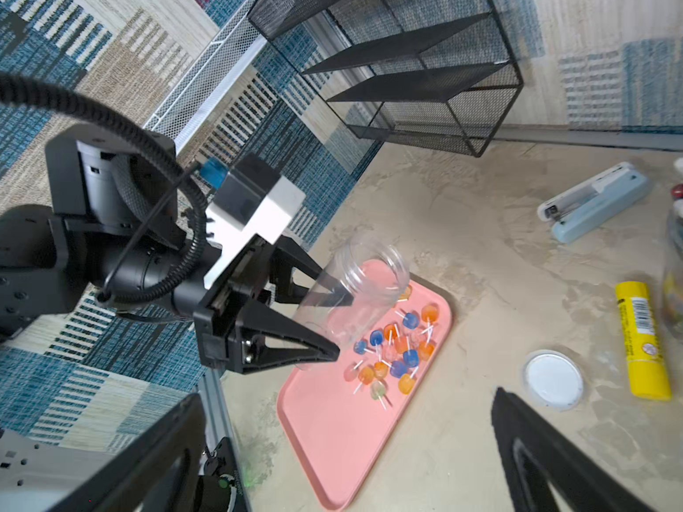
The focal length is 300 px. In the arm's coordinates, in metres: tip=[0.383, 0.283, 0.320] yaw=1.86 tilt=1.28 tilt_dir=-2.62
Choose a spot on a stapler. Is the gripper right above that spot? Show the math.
Stapler: pixel (609, 192)
Going straight down, the gripper lands at: (550, 497)
Gap right in the picture: about 0.170 m
Gap up in the picture: about 0.250 m
Picture right, in the arm's axes = (cos(yaw), sin(yaw)) = (cos(1.86), sin(1.86)) = (-0.285, 0.958)
Picture up, in the arm's axes = (-sin(yaw), cos(yaw)) = (-0.958, -0.285)
Move = gap right * picture right + gap up * picture up = 0.170 * (-0.285, 0.958) + 0.250 * (-0.958, -0.285) = (-0.288, 0.092) m
New position = tip + move = (0.383, 0.283) + (-0.288, 0.092) = (0.095, 0.375) m
Length of the move = sqrt((-0.288)^2 + 0.092^2) = 0.302 m
Lined up (within 0.02 m)? 0.302 >= 0.02, so no
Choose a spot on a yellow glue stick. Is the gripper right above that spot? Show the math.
Yellow glue stick: pixel (644, 359)
Going straight down, the gripper lands at: (550, 497)
Gap right in the picture: about 0.115 m
Gap up in the picture: about 0.084 m
Picture right, in the arm's axes = (cos(yaw), sin(yaw)) = (cos(1.86), sin(1.86)) = (-0.285, 0.958)
Picture up, in the arm's axes = (-sin(yaw), cos(yaw)) = (-0.958, -0.285)
Move = gap right * picture right + gap up * picture up = 0.115 * (-0.285, 0.958) + 0.084 * (-0.958, -0.285) = (-0.113, 0.086) m
New position = tip + move = (0.383, 0.283) + (-0.113, 0.086) = (0.270, 0.369) m
Length of the move = sqrt((-0.113)^2 + 0.086^2) = 0.142 m
Lined up (within 0.02 m)? 0.142 >= 0.02, so no
